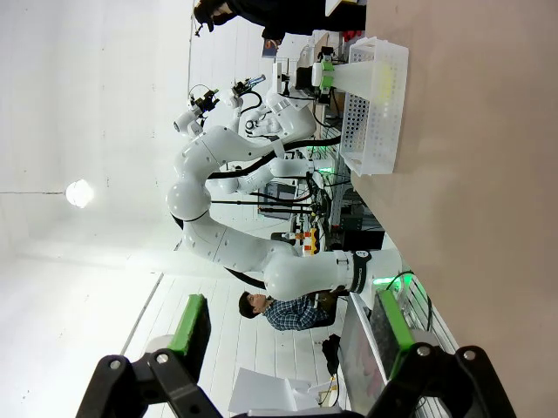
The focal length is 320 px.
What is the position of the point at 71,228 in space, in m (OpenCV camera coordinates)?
(-3.329, 0.222, 4.271)

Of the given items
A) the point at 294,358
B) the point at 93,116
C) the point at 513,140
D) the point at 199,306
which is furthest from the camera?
the point at 93,116

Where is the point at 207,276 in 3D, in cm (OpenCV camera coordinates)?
(-88.6, 75.5, 373.3)

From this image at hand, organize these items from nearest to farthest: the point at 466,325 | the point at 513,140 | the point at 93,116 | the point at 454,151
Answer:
the point at 513,140
the point at 466,325
the point at 454,151
the point at 93,116

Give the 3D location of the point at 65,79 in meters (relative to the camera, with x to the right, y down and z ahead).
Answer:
(-3.292, -2.073, 3.728)

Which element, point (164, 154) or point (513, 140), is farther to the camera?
point (164, 154)

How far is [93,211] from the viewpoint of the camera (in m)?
4.441

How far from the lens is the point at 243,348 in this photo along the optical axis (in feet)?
8.989

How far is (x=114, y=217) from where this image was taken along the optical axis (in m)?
4.554

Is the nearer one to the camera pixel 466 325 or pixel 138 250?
pixel 466 325

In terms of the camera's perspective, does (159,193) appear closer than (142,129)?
No

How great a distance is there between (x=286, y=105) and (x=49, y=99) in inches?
191.56

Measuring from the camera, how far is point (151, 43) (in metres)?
3.769

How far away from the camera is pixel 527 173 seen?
25.7 cm

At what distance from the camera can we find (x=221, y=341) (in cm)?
277.7

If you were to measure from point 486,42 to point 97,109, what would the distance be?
16.237ft

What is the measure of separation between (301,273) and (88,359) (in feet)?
8.324

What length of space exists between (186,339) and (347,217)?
199.4 centimetres

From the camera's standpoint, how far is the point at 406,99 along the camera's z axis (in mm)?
559

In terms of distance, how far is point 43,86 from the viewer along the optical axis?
3.567 metres

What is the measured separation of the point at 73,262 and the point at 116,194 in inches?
52.82

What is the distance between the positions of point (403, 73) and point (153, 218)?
15.530ft

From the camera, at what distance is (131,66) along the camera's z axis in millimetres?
3857
